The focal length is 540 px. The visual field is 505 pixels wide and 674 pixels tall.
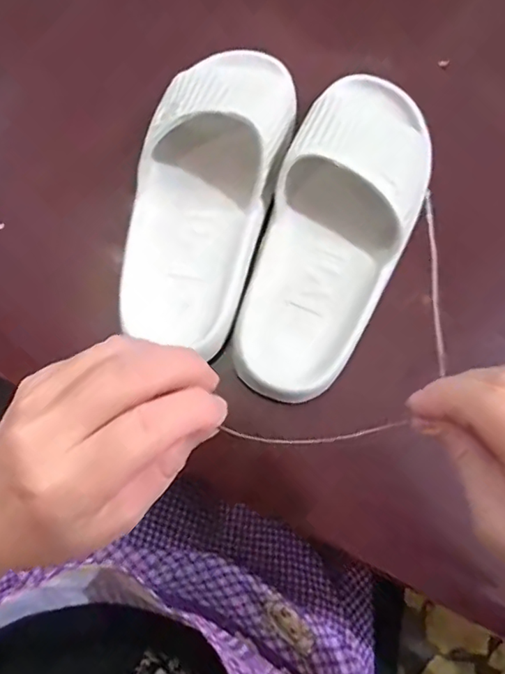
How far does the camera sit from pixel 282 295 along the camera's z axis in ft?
1.315

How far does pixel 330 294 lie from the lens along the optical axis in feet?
1.308

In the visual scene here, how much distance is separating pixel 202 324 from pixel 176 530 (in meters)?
0.284

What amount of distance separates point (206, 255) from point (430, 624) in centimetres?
97.2

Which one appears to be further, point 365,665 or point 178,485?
point 178,485

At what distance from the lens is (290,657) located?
0.453 metres

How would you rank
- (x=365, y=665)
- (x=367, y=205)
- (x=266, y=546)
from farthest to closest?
1. (x=266, y=546)
2. (x=365, y=665)
3. (x=367, y=205)

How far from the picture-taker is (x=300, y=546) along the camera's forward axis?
55.5 centimetres

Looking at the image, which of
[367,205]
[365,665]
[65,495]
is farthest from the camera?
[365,665]

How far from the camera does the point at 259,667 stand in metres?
0.294

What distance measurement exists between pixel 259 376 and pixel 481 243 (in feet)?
1.097

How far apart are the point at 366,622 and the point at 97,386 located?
0.449 metres

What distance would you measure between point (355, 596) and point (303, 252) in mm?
346

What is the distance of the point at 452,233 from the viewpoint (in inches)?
23.44

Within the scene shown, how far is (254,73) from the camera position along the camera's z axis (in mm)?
421

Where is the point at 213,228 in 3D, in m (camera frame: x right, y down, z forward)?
(-0.029, -0.082, 0.405)

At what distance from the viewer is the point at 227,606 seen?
46.8 centimetres

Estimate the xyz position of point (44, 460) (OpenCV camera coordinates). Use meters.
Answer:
(-0.073, 0.043, 0.189)

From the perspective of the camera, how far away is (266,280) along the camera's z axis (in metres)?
0.401

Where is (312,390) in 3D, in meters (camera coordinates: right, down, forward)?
(0.043, 0.038, 0.385)

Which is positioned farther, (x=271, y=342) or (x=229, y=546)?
(x=229, y=546)

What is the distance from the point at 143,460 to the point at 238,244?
23.3 cm
